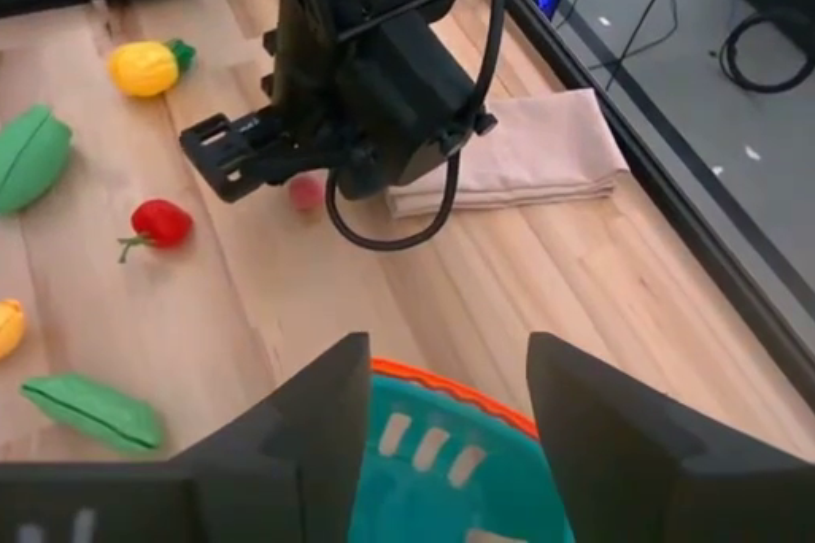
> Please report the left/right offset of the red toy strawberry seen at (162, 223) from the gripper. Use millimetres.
Something like 200 millimetres to the left.
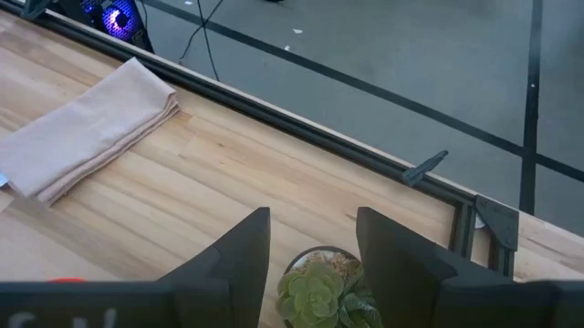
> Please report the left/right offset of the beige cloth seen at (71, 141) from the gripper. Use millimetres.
Something like 309 millimetres to the left.
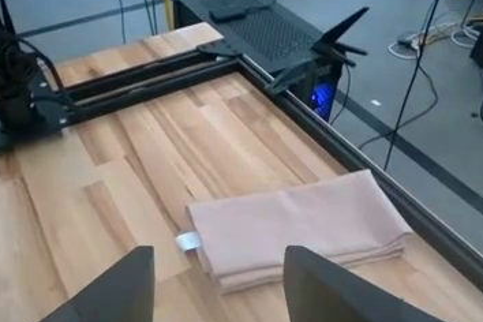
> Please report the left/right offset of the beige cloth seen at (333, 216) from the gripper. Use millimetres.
Something like 165 millimetres to the right.
